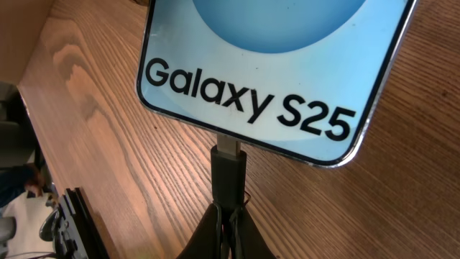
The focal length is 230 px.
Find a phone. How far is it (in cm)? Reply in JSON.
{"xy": [264, 69], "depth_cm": 6.4}
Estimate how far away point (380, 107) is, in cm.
17.3
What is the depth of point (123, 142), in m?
0.326
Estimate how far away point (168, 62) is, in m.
0.073
